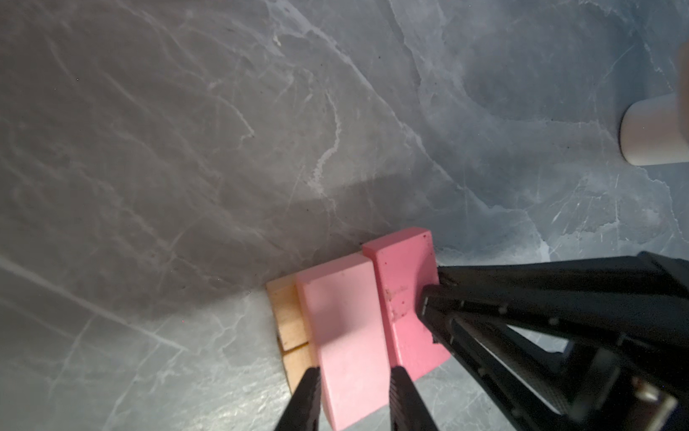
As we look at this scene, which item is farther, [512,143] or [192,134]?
[512,143]

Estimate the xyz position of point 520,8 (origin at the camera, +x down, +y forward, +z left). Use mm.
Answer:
(-120, 174, -110)

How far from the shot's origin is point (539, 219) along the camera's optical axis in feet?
0.642

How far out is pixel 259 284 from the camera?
125 millimetres

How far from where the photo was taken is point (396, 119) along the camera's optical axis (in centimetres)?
14.6

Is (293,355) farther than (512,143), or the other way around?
(512,143)

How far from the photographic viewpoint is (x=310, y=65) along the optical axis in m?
0.127

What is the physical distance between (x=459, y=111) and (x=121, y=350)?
0.189 meters

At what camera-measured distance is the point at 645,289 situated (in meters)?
0.097

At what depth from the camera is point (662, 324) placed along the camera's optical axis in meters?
0.070

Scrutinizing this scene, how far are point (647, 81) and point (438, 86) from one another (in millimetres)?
234

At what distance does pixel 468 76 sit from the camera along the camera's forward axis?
162 millimetres

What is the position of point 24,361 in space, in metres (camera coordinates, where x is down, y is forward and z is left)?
(0.046, 0.098, 0.107)

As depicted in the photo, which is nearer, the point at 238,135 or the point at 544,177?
the point at 238,135

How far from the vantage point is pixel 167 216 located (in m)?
0.111

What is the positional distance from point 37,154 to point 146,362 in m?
0.077

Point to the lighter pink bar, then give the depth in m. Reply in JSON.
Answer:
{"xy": [342, 316], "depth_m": 0.109}

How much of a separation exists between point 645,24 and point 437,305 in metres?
0.308
